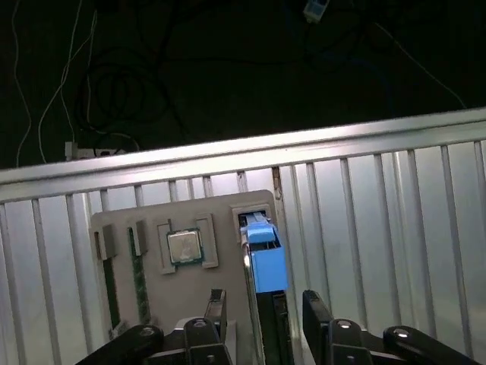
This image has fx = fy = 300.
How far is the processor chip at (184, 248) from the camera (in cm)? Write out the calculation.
Actual size ≈ 3.5 cm
Opposite edges: (182, 231), (186, 263)
Size in pixels = √((186 − 182)² + (263 − 231)²) = 32 px
Depth = focal length × actual size ÷ size in pixels = 300 × 3.5 ÷ 32 = 32.8 cm
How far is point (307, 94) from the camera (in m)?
1.190
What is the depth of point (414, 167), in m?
0.349
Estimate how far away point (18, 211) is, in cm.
34.0
